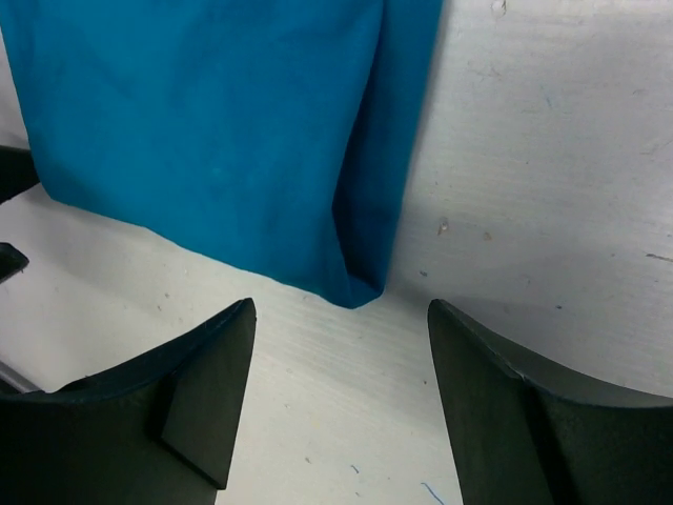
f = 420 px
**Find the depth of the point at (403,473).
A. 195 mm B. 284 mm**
A.

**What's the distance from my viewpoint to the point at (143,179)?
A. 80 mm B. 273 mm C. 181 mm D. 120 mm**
C.

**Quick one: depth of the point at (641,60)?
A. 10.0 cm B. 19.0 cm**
A.

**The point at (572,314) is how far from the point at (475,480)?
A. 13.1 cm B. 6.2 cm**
B.

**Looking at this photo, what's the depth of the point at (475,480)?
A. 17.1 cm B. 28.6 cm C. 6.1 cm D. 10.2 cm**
D.

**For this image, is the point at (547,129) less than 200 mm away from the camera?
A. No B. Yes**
B.

